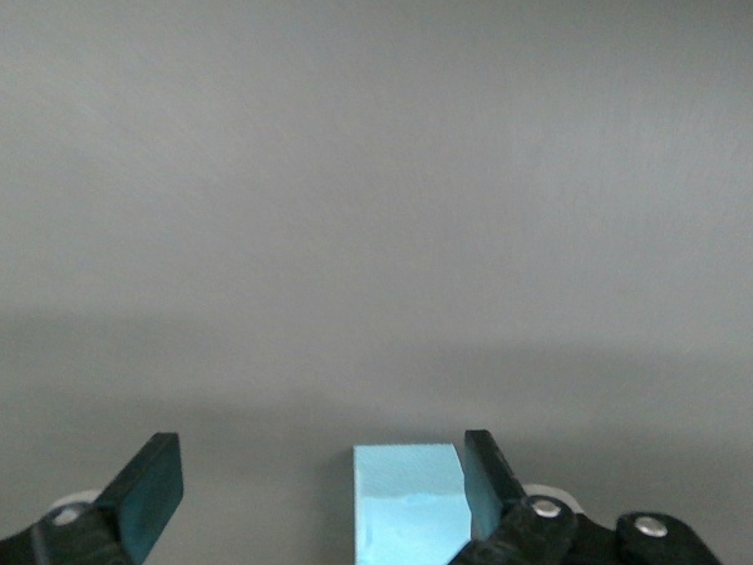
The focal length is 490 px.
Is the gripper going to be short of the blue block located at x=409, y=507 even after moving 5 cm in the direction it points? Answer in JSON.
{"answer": true}

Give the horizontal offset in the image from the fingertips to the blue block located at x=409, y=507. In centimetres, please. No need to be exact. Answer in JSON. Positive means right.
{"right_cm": 4}

